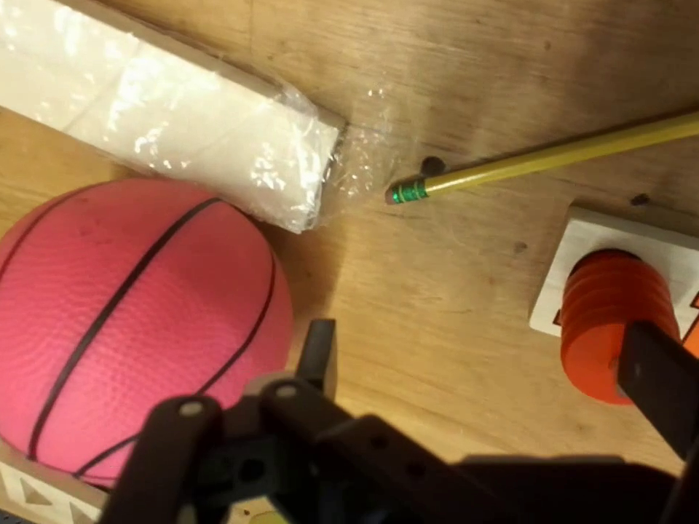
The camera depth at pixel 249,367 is 19.7cm.
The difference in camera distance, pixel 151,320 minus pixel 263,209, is -4.6cm.
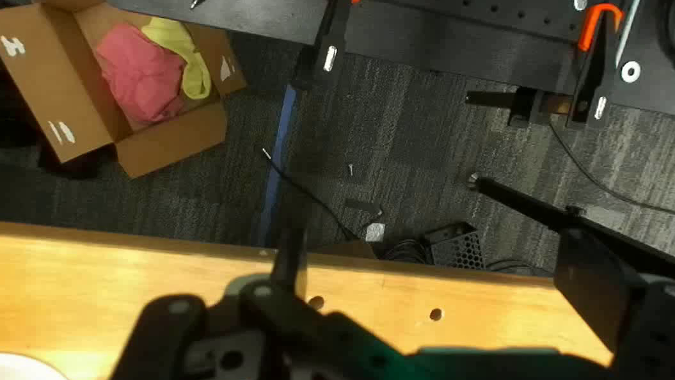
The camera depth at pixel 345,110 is 119.6cm.
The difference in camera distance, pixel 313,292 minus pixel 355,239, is -99.9cm.
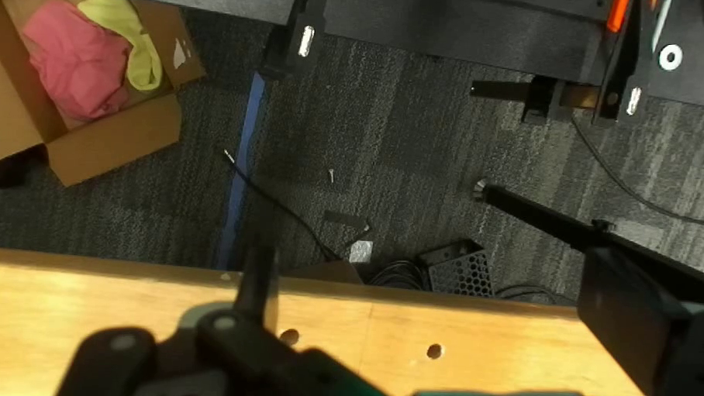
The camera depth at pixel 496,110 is 129.5cm.
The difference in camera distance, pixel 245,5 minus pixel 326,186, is -86.6cm.
